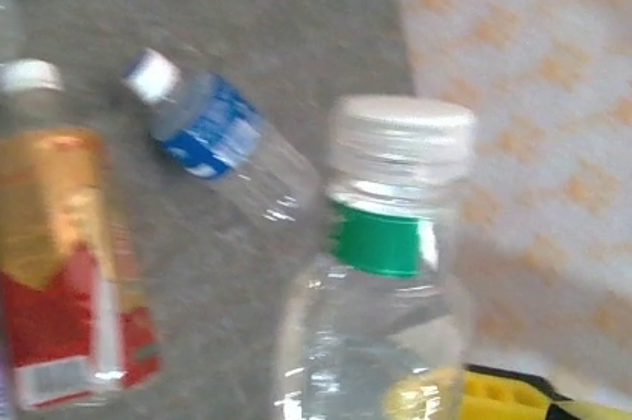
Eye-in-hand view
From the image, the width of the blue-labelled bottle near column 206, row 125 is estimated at 63 millimeters.
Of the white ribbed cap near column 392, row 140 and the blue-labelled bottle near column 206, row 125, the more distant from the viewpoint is the blue-labelled bottle.
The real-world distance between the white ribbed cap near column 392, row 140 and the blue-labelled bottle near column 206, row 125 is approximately 248 millimeters.
